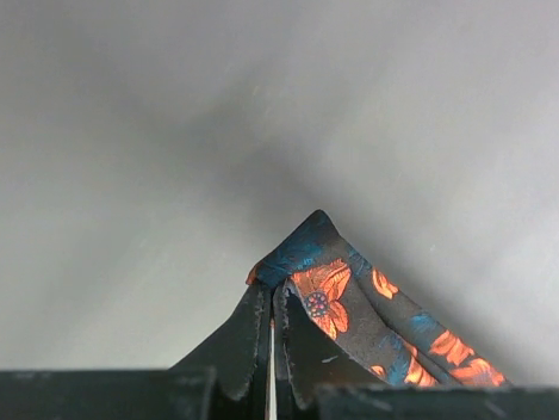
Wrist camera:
camera to pixel (11, 78) distance pls
Report lengths in meters. A rough figure will do. Leave out the unit. 0.13
how far away is pixel (516, 85) from the camera in this shot
Report lengths in meters. A rough figure will do. Leave out the unit. 0.20
Report the point-to-point distance between pixel (11, 78) and pixel (557, 226). Report lengths in meters. A rough figure will do. Leave out the unit. 0.28
How far is it from pixel (516, 85) over to pixel (294, 168)? Report lengths in meters. A rough figure will do. Leave out the unit. 0.10
Work out whether pixel (557, 226) or pixel (166, 338) is the more distant one. pixel (557, 226)
Find the distance between pixel (256, 245) and the camera. Report lengths in meters. A rough figure will do. Leave out the unit. 0.19
